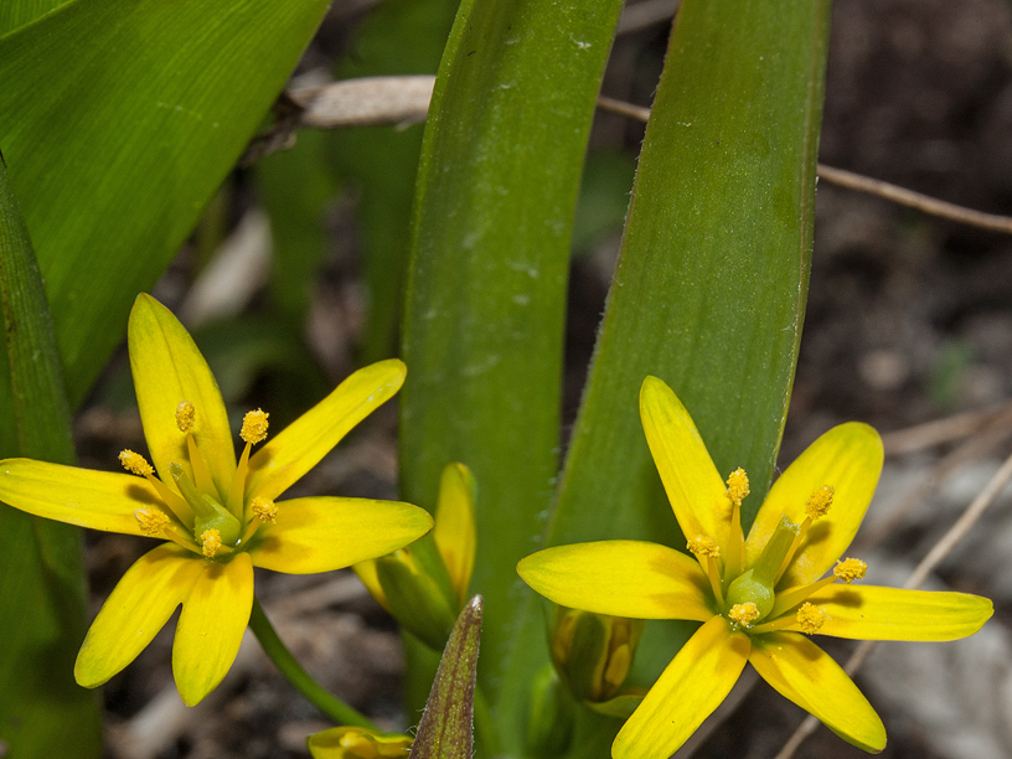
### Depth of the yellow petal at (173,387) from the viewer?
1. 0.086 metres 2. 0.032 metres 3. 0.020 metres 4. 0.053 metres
1. 0.086 metres

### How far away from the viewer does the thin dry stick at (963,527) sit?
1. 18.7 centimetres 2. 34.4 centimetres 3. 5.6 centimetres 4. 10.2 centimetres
4. 10.2 centimetres

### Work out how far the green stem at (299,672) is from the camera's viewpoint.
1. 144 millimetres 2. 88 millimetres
2. 88 millimetres

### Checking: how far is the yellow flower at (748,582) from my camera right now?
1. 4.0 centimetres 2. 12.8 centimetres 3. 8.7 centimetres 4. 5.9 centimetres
3. 8.7 centimetres

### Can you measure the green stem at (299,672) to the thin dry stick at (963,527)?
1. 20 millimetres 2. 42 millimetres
2. 42 millimetres

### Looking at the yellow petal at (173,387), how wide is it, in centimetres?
0.4 centimetres.

